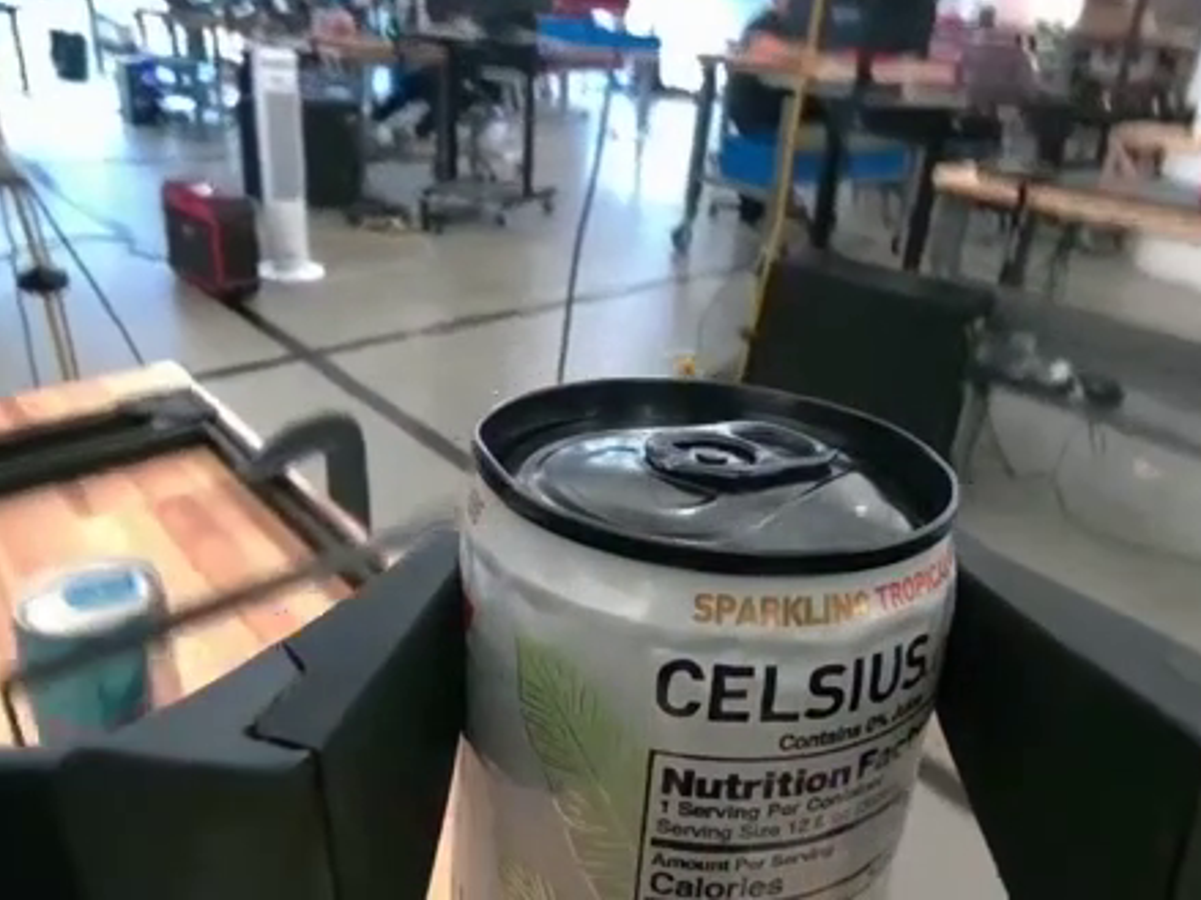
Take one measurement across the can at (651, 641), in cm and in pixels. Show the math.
Real size ≈ 4.6 cm
Edges: (469, 637), (942, 648)
Size in the image = sqrt((942 - 469)^2 + (648 - 637)^2) = 473 px
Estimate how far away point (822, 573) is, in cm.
7.7
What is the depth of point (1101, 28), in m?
4.461
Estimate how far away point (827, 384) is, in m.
2.451
